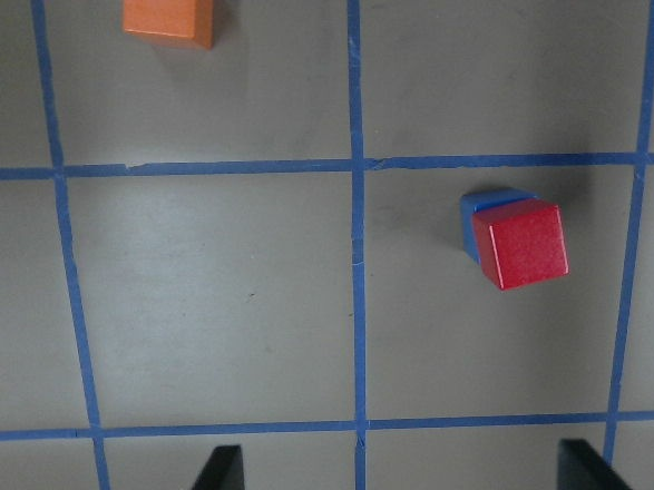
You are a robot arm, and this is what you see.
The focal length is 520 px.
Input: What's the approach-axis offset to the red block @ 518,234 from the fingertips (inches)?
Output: 8 inches.
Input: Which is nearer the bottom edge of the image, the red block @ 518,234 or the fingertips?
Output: The fingertips.
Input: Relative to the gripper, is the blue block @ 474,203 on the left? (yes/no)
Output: No.
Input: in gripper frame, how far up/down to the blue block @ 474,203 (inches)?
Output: Up 3 inches.
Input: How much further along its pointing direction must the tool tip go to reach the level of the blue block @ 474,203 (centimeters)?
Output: 25 centimeters.
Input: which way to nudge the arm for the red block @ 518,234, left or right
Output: Right.
